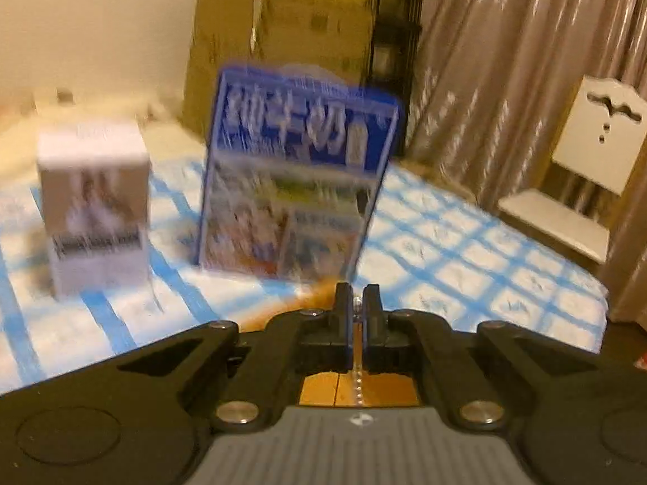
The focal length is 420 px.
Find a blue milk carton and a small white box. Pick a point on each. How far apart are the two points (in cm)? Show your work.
Blue milk carton: pixel (298, 153), depth: about 50.5 cm
Small white box: pixel (96, 166), depth: about 37.9 cm
Gap in the image plane: about 20.6 cm
Depth gap = 50.5 - 37.9 = 12.6 cm
Total distance = sqrt(gap in the image plane^2 + depth gap^2) = sqrt(20.6^2 + 12.6^2) = 24.1 cm
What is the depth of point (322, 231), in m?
0.554
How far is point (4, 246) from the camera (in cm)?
43.6
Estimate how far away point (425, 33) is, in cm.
194.0
